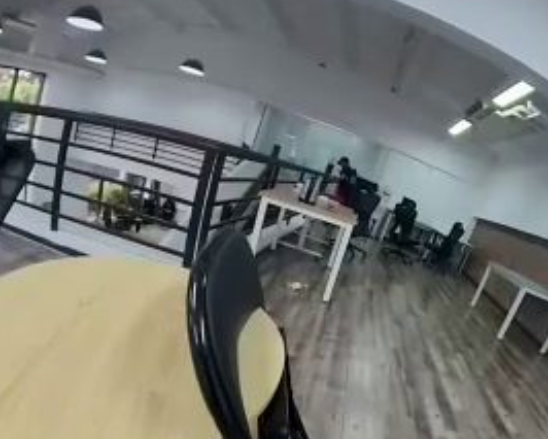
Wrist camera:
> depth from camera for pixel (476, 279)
~5122 millimeters
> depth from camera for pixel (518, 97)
~3158 millimeters
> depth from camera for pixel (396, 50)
~5187 millimeters
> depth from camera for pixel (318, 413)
~1281 millimeters
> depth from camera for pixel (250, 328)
~600 millimeters
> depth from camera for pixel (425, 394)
~1510 millimeters
